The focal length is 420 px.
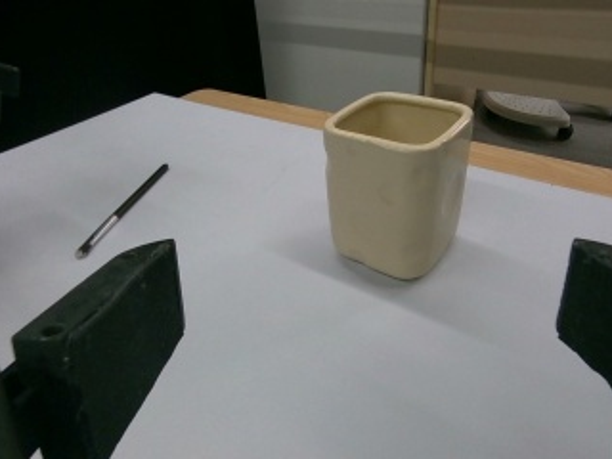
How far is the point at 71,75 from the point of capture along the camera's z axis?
118.4 cm

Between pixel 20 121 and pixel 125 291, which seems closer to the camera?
pixel 125 291

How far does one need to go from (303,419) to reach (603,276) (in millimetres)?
184

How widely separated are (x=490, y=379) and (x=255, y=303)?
0.159 metres

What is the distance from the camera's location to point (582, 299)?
0.264 ft

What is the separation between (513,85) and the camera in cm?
131.9

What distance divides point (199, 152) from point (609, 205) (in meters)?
0.426

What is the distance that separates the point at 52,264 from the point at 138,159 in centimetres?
18.3

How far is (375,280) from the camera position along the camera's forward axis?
300 millimetres

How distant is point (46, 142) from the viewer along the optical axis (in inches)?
22.36

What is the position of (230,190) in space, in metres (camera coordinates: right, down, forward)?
(-0.075, -0.039, 0.424)

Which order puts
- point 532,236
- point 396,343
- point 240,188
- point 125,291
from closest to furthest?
point 125,291
point 396,343
point 532,236
point 240,188

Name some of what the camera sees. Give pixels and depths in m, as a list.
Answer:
- paintbrush (125, 209): 0.411 m
- cup (396, 180): 0.241 m

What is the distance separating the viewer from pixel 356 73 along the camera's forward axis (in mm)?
1587

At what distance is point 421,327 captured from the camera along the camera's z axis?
26.1 cm

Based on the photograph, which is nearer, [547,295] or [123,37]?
[547,295]

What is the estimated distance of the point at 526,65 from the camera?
126.5cm

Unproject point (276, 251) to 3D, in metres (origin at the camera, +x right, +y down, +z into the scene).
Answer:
(-0.023, 0.018, 0.339)
